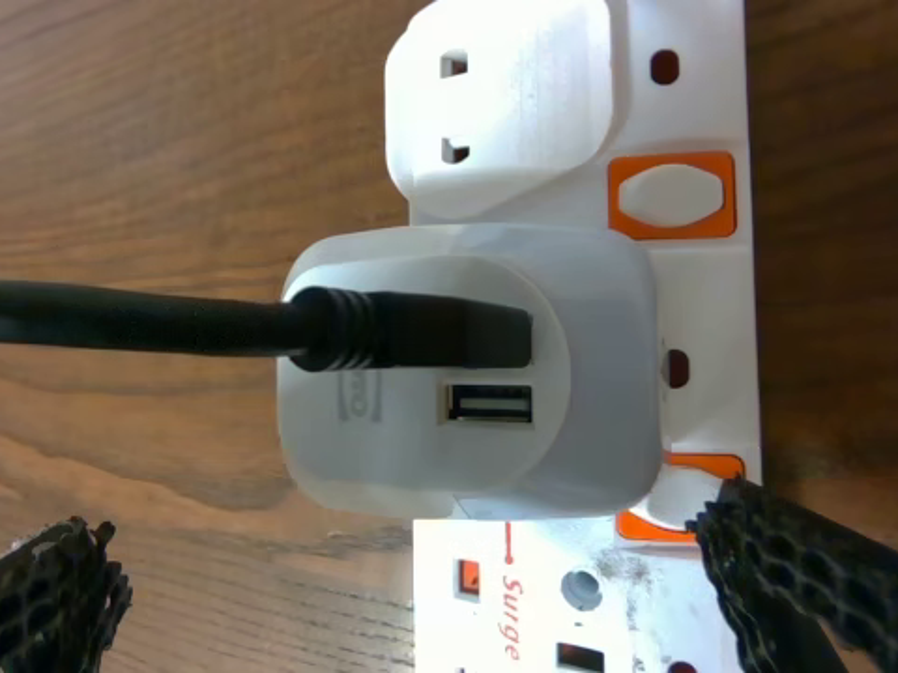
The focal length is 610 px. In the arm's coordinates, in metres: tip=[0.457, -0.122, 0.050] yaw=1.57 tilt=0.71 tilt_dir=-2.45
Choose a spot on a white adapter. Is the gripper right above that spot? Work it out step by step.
White adapter: pixel (526, 442)
Where the gripper would land: (466, 515)
Gap right in the picture ≈ 0.023 m
Gap up in the picture ≈ 0.018 m
Picture right, in the arm's axes = (cos(yaw), sin(yaw)) = (cos(1.57), sin(1.57)) = (0.001, 1.000)
Picture up, in the arm's axes = (-sin(yaw), cos(yaw)) = (-1.000, 0.001)
Move = gap right × picture right + gap up × picture up = 0.023 × (0.001, 1.000) + 0.018 × (-1.000, 0.001) = (-0.018, 0.023) m
Target = tip + move = (0.457, -0.122) + (-0.018, 0.023) = (0.439, -0.099) m
Distance to move = √((-0.018)² + 0.023²) = 0.029 m
Lined up (within 0.02 m)? 0.029 ≥ 0.02, so no
